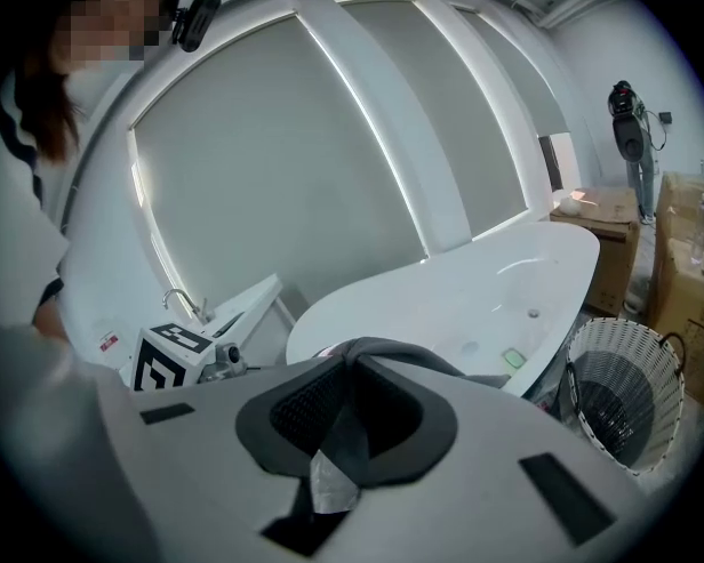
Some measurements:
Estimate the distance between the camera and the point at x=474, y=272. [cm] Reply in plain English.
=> The depth is 78.2 cm.
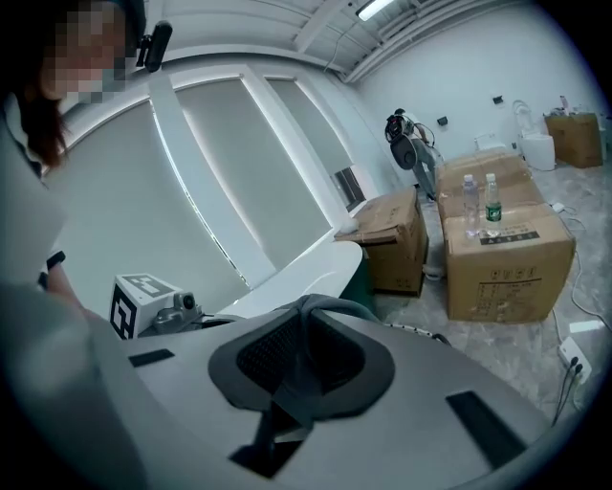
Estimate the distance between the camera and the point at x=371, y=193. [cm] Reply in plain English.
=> The depth is 188.9 cm.
